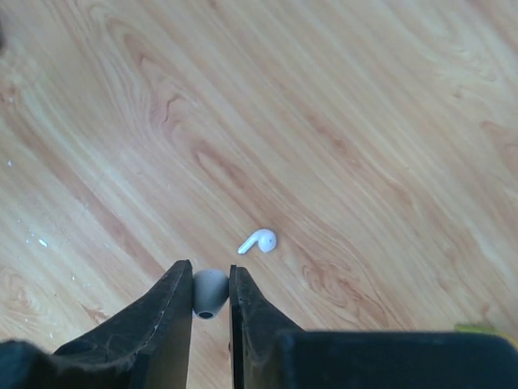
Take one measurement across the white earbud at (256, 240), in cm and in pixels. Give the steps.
True size ≈ 2.4 cm
Endpoints: (245, 241), (276, 239)
Size in the image = sqrt((276 - 245)^2 + (241 - 239)^2) = 31 px
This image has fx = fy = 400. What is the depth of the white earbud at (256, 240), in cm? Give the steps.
Distance = focal length * true size / size in the image = 400 * 2.4 / 31 = 31.0 cm
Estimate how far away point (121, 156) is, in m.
0.323
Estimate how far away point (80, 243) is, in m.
0.332
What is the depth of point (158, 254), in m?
0.329
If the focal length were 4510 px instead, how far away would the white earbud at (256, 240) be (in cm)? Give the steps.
Distance = focal length * true size / size in the image = 4510 * 2.4 / 31 = 349.2 cm
